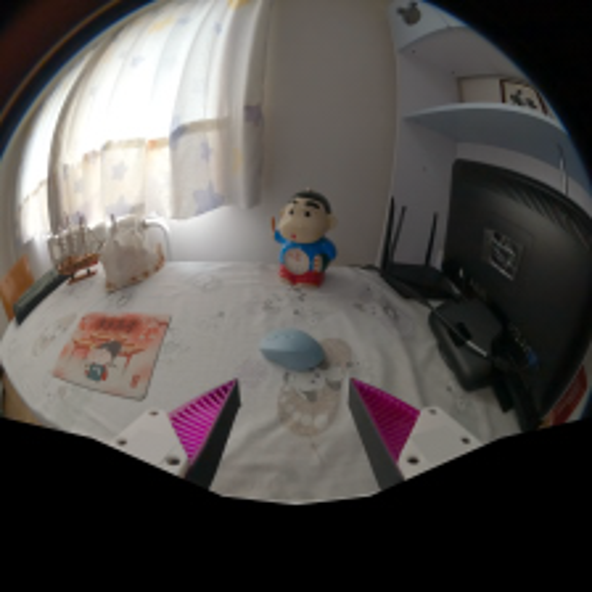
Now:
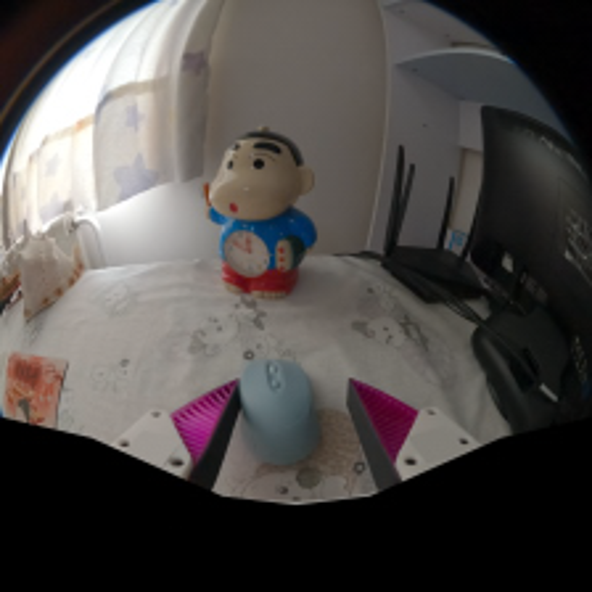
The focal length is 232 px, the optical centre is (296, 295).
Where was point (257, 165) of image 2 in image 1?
[307, 215]
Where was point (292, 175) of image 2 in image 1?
[324, 220]
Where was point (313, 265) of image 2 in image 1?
[334, 271]
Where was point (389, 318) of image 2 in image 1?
[376, 303]
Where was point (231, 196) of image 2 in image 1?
[291, 230]
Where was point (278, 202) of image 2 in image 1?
[316, 234]
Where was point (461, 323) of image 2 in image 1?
[424, 310]
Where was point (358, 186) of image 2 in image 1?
[370, 217]
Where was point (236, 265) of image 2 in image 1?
[289, 267]
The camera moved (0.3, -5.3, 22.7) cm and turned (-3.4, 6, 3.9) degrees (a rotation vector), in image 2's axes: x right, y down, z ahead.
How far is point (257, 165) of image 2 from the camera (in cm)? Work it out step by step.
Same point in image 1: (307, 215)
Lens distortion: too large to triangulate
Depth ≈ 21.1 cm
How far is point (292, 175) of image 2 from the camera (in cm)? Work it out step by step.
Same point in image 1: (324, 220)
Lens distortion: too large to triangulate
Depth ≈ 23.1 cm
